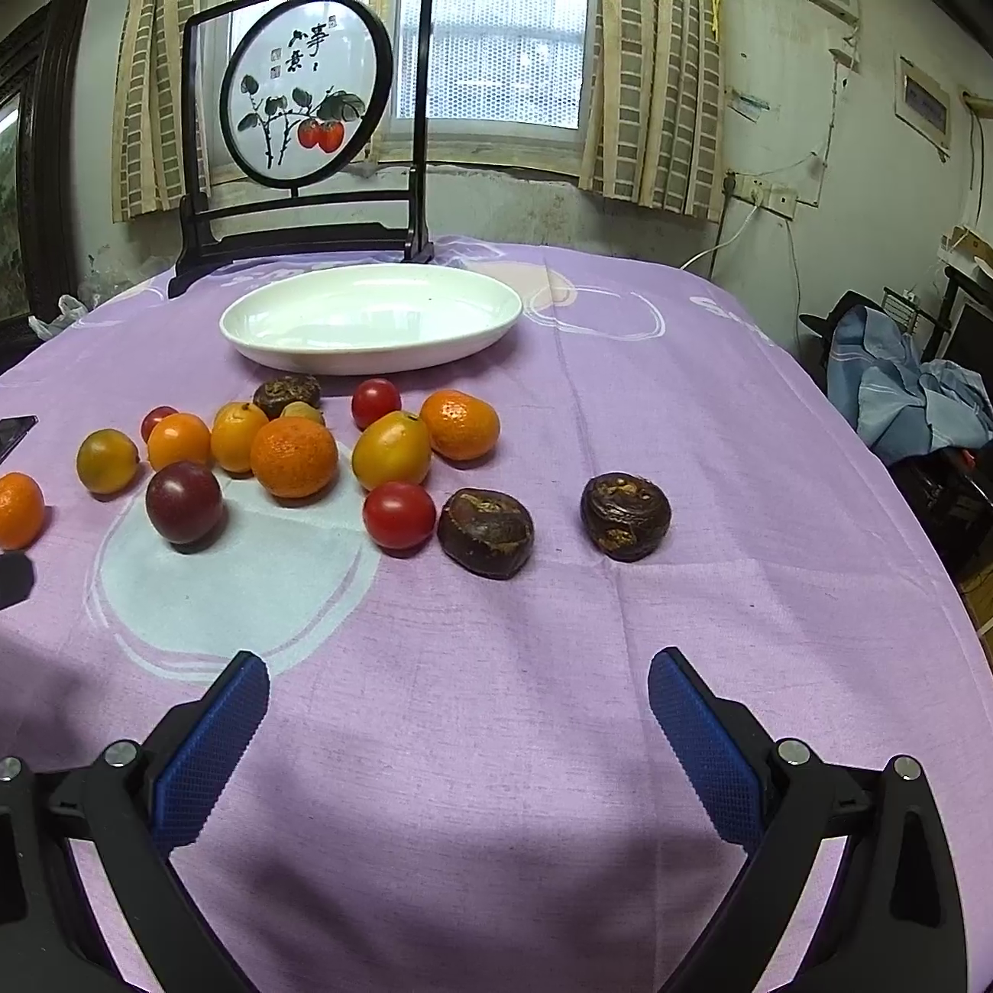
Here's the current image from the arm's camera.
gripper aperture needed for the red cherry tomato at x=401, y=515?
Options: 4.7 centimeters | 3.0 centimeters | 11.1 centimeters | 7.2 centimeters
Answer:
3.0 centimeters
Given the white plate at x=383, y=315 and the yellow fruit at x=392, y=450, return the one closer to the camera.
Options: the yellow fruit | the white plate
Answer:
the yellow fruit
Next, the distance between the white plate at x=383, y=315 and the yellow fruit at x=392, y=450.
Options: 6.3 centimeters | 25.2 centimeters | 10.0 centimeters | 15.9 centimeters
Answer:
25.2 centimeters
